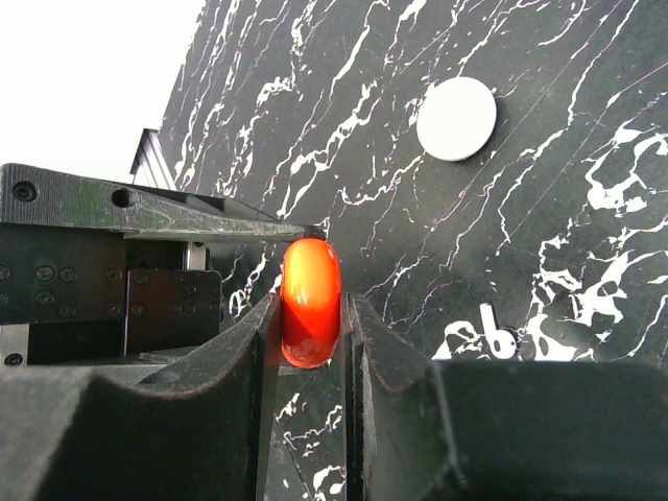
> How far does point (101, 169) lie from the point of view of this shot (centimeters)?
approx. 70.8 cm
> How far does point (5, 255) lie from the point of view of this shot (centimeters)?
approx. 15.4 cm
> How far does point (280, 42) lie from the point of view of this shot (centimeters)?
approx. 41.6 cm
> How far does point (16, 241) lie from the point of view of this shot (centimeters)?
approx. 15.6 cm
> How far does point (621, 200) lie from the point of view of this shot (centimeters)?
approx. 19.4 cm
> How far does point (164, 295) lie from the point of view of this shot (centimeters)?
approx. 19.8 cm
